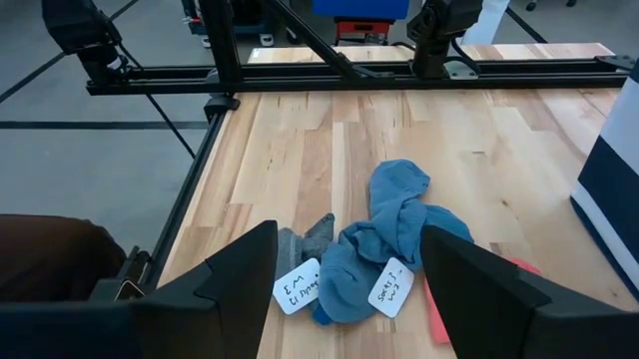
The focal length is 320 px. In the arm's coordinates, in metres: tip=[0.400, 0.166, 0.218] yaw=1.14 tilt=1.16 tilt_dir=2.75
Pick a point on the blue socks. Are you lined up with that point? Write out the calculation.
Blue socks: pixel (394, 224)
Going straight down, the gripper lands: below the picture
Offset right in the picture ≈ 0.049 m
Offset up in the picture ≈ 0.139 m
Picture right, in the arm's axes = (cos(yaw), sin(yaw)) = (cos(1.14), sin(1.14)) = (0.418, 0.909)
Picture up, in the arm's axes = (-sin(yaw), cos(yaw)) = (-0.909, 0.418)
Move = offset right * picture right + offset up * picture up = 0.049 * (0.418, 0.909) + 0.139 * (-0.909, 0.418) = (-0.106, 0.103) m
New position = tip + move = (0.400, 0.166) + (-0.106, 0.103) = (0.294, 0.269) m
Length of the move = sqrt((-0.106)^2 + 0.103^2) = 0.148 m
Lined up (within 0.02 m)? 0.148 >= 0.02, so no
